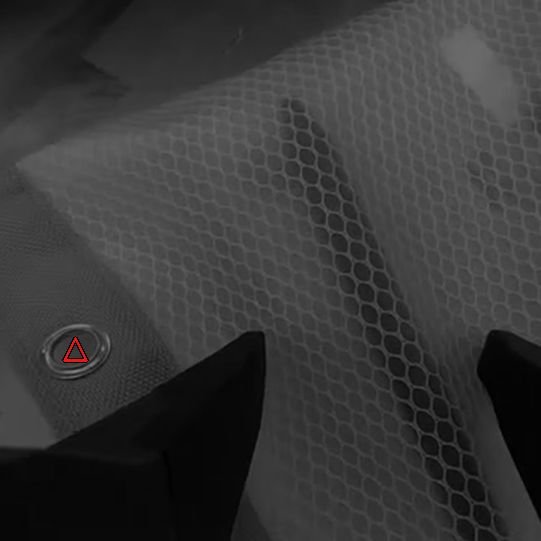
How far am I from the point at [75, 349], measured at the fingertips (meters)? 0.07
